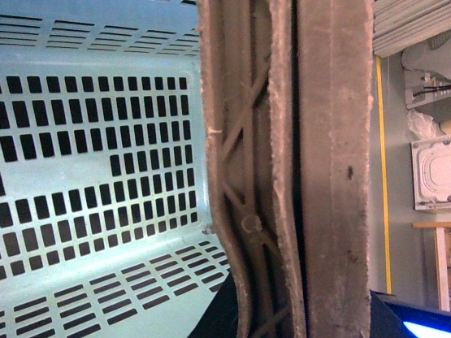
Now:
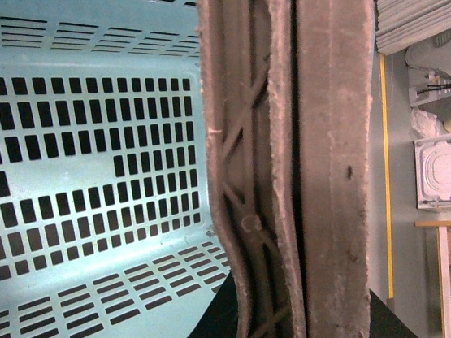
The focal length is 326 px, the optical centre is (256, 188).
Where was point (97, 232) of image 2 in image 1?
[93, 232]
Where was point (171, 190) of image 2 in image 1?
[167, 189]
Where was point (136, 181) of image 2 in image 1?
[133, 180]
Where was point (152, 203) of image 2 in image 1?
[149, 202]
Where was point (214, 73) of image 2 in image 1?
moved
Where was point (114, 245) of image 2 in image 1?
[110, 245]
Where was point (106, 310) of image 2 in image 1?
[103, 310]
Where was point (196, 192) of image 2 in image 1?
[193, 192]
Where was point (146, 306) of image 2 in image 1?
[144, 306]
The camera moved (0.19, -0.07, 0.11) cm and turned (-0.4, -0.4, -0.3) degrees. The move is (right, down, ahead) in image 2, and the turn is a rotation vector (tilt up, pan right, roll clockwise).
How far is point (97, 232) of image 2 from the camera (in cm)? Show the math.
Same point in image 1: (93, 232)
Lens distortion: small
Without the rotation = (93, 232) rotated by (0.4, 0.4, 0.3) degrees = (96, 229)
Disparity in y = 229 - 232 = -3 px, too small to triangulate
Depth ≈ 31.4 cm
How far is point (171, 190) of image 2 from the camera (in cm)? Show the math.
Same point in image 1: (167, 189)
Lens distortion: small
Without the rotation = (167, 189) rotated by (0.4, 0.4, 0.3) degrees = (169, 186)
Disparity in y = 186 - 190 = -4 px, too small to triangulate
Depth ≈ 35.1 cm
